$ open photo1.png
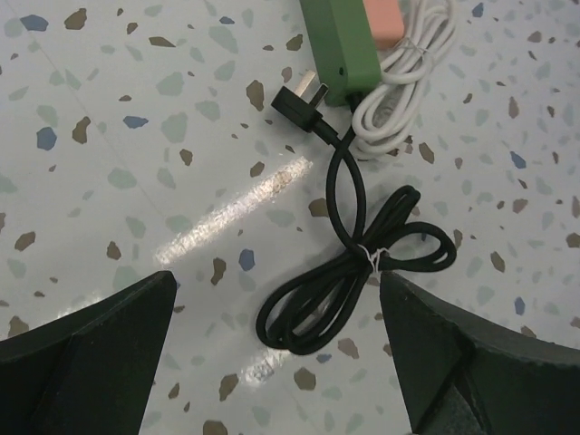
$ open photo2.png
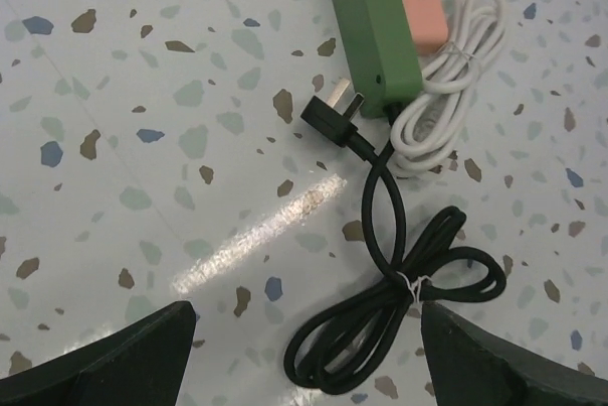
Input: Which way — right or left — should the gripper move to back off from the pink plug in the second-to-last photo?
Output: left
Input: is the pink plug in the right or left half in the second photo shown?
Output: right
